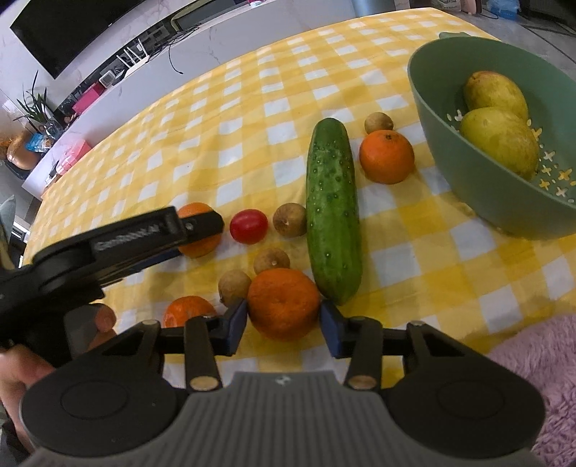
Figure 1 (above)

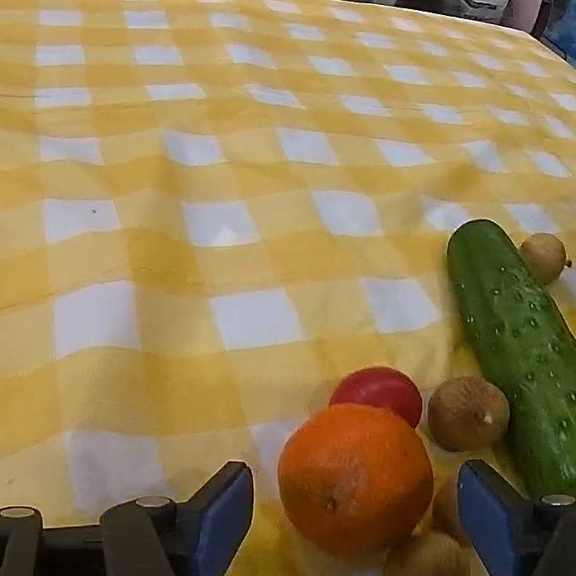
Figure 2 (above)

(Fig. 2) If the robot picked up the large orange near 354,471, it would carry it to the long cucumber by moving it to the right in the frame.
